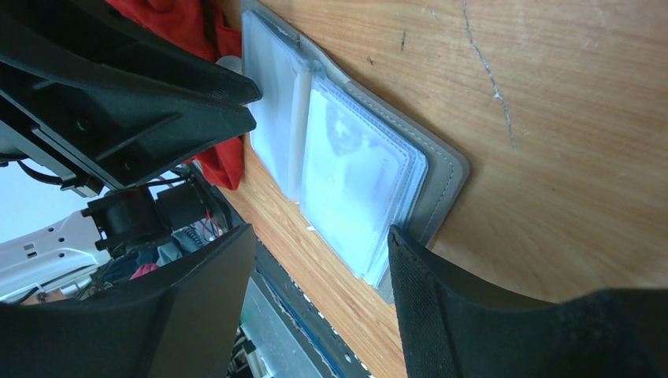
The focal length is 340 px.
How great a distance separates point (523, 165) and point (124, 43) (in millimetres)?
189

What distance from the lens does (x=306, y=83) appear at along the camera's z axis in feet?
0.50

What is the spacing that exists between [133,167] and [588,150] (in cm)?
20.0

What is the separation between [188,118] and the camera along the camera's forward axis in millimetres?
171

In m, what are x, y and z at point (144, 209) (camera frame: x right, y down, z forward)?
(-0.251, 0.031, 0.454)

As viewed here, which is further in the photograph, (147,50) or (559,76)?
(147,50)

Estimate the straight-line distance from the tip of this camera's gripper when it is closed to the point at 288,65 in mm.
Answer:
78

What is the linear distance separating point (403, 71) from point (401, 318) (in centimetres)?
8.5

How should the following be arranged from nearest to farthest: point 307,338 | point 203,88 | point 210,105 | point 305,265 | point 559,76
point 559,76, point 210,105, point 203,88, point 305,265, point 307,338

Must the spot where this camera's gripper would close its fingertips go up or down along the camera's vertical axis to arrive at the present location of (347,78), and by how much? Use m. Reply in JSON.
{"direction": "up", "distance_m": 0.063}

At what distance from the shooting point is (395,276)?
0.12m

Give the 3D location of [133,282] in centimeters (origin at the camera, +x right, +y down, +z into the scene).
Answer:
(-5.0, 2.4, 8.5)

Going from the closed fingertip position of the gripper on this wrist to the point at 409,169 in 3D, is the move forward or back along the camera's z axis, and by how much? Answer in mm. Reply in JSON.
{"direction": "back", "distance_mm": 28}

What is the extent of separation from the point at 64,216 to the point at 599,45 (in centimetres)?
87.1

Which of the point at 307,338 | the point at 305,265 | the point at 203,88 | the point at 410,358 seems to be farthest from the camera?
the point at 307,338

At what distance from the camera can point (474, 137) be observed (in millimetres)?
105

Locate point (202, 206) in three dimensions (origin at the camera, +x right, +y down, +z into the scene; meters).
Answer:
(-0.189, 0.029, 0.498)

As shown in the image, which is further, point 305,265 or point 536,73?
point 305,265

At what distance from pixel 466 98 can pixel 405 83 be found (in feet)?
0.08

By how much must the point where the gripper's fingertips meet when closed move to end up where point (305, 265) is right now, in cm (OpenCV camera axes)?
(-1.6, 4.7, 13.8)

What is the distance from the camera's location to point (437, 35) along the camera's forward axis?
10.2 centimetres

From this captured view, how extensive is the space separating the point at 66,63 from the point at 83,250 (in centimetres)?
34.6

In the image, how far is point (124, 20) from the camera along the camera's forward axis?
0.573ft

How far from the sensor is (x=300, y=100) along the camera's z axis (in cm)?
16.1

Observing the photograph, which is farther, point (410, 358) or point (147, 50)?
point (147, 50)

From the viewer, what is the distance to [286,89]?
16.8 centimetres

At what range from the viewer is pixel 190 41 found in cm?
22.5
